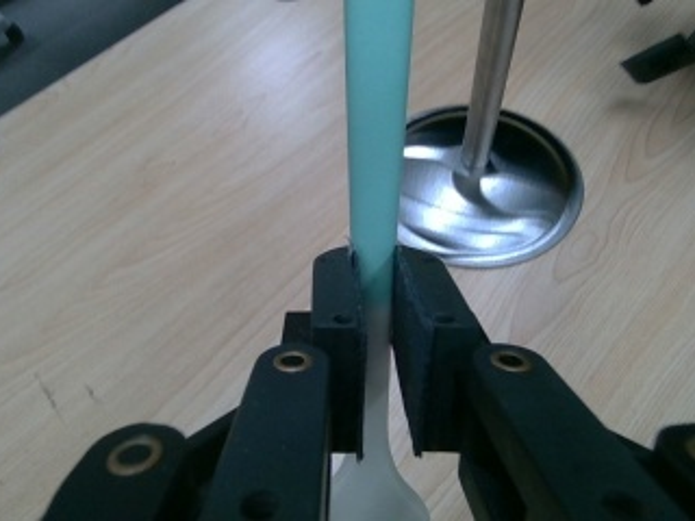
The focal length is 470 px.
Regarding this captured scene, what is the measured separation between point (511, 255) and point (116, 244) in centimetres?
27.3

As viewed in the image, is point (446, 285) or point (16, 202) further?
point (16, 202)

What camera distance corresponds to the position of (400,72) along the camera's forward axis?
77 mm

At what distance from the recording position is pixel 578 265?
0.295 m

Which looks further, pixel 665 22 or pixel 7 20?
pixel 7 20

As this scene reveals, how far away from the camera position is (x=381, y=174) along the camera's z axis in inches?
3.48

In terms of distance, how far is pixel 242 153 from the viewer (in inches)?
14.66

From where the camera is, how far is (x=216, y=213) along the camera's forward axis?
0.341m

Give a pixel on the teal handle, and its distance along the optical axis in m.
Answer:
(372,140), 0.084 m

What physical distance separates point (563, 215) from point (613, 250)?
36 millimetres

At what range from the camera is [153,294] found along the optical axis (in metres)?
0.309

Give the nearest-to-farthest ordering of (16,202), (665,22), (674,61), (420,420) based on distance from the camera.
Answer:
(420,420) < (674,61) < (16,202) < (665,22)

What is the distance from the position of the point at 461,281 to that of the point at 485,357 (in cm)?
22.9

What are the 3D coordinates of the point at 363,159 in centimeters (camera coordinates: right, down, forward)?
(0.3, -1.9, 8.7)

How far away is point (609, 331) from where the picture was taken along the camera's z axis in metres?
0.272

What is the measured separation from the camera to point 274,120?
0.389 m

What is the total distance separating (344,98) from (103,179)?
0.683 feet

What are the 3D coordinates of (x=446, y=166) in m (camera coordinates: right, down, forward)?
(0.071, -0.068, 0.343)
